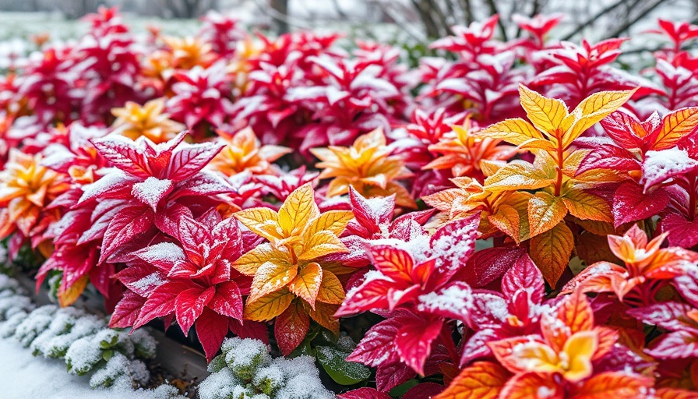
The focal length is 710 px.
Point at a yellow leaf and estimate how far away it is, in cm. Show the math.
Position in the image: (594, 111)
Endpoints: (562, 140), (636, 89)
Span in the image = √((636 - 562)² + (140 - 89)²) = 90 px
Real span ≈ 9.4 cm
Depth = focal length · real span / span in the image = 710 · 9.4 / 90 = 74.2 cm
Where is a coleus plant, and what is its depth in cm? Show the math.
Position in the image: (294, 266)
Endpoints: (290, 351), (298, 188)
Span in the image = √((298 - 290)² + (351 - 188)²) = 163 px
Real span ≈ 18.3 cm
Depth = focal length · real span / span in the image = 710 · 18.3 / 163 = 79.7 cm
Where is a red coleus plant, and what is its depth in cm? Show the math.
Position in the image: (191, 282)
Endpoints: (111, 316), (258, 241)
Span in the image = √((258 - 111)² + (316 - 241)²) = 165 px
Real span ≈ 18.5 cm
Depth = focal length · real span / span in the image = 710 · 18.5 / 165 = 79.6 cm
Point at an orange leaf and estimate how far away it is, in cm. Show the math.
Position in the image: (518, 178)
Endpoints: (484, 180), (553, 176)
Span in the image = √((553 - 484)² + (180 - 176)²) = 69 px
Real span ≈ 7.5 cm
Depth = focal length · real span / span in the image = 710 · 7.5 / 69 = 77.2 cm
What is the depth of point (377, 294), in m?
0.672
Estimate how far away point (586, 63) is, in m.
0.947
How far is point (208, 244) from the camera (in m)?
0.806
